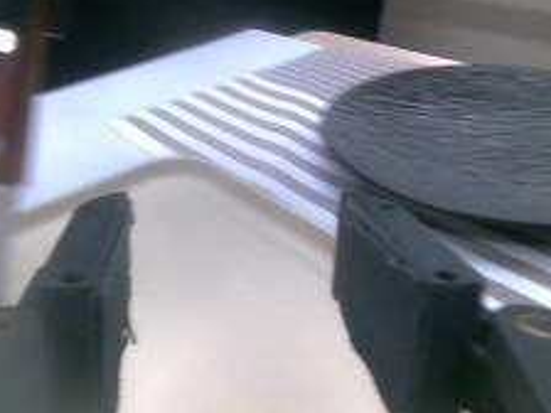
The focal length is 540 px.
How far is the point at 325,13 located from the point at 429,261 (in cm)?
121.3

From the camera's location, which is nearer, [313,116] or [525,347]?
[525,347]

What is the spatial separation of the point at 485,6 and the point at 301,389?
152.1 cm

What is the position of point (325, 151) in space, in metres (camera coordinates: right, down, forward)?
(0.032, -0.037, 0.365)

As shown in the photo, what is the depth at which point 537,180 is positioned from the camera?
0.315 metres

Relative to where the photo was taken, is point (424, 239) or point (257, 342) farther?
point (257, 342)

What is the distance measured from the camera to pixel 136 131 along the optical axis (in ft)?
1.300

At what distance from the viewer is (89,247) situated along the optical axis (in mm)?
76

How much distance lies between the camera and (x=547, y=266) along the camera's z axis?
10.55 inches

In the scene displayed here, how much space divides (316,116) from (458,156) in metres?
0.110

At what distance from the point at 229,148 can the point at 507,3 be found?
1.340 m

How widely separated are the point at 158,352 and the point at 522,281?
16.4 centimetres

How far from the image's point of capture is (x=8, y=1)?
0.388ft

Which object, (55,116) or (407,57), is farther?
(407,57)

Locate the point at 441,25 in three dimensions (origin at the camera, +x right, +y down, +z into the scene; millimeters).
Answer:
(457, -509, 1592)

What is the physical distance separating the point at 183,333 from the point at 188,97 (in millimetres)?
271

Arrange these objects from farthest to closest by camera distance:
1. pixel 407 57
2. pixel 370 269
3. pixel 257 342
1. pixel 407 57
2. pixel 257 342
3. pixel 370 269

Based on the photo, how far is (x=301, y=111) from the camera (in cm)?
41.8

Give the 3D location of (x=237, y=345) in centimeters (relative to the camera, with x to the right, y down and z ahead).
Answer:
(-1.6, 5.7, 22.1)

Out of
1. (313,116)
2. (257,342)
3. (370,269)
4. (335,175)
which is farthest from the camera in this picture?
(313,116)

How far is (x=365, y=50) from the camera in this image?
22.11 inches

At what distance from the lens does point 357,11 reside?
1310 mm

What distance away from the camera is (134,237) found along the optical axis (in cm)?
28.3
